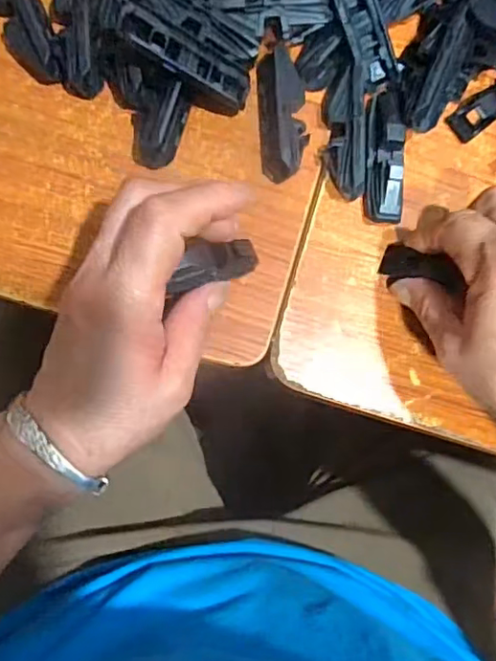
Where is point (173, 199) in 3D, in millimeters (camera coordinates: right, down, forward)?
(-30, -53, 240)

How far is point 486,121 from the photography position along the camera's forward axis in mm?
350

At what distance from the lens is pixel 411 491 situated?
19.34 inches

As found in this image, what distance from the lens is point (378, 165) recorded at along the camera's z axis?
0.331m

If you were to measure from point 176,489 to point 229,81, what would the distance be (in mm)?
291

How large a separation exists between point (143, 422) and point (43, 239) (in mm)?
124

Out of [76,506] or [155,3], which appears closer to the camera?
[155,3]

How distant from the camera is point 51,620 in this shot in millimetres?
310

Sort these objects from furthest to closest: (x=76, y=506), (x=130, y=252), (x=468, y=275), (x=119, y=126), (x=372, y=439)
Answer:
(x=372, y=439) → (x=76, y=506) → (x=119, y=126) → (x=468, y=275) → (x=130, y=252)

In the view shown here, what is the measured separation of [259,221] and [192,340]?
0.290 ft

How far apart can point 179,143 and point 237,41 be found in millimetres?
62

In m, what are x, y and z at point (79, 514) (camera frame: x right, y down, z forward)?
(-0.112, 0.123, 0.392)

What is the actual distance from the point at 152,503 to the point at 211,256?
22.0cm

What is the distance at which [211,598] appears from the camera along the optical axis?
0.329 meters

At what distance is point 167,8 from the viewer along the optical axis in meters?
0.314

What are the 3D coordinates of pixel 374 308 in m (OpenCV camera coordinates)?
(0.072, -0.012, 0.330)

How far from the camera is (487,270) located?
253 mm

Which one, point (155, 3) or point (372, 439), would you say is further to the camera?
point (372, 439)

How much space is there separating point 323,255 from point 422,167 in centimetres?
8.2

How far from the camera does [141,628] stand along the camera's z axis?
0.294 m

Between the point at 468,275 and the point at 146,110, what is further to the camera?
the point at 146,110

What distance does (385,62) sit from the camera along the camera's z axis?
0.332 m

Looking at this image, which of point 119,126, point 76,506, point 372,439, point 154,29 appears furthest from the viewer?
point 372,439
